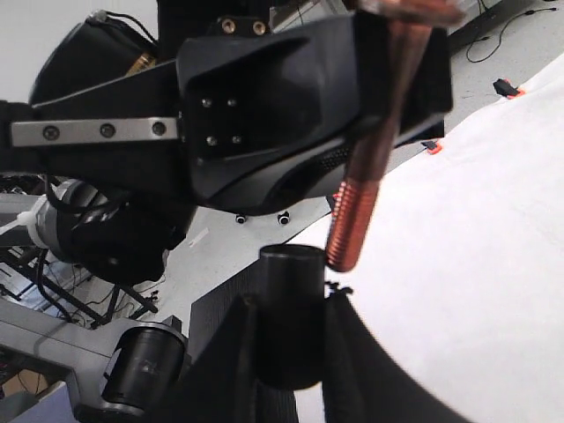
What's the camera depth reading for the black sleeve near <289, 327>, in cm? Answer in JSON.

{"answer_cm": 10}

Test: the black sleeve near <289, 327> width greater than 4 centimeters? Answer in JSON.

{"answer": false}

What does the black sleeve near <289, 327> measure lengthwise, in cm? Answer in JSON.

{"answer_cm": 3}

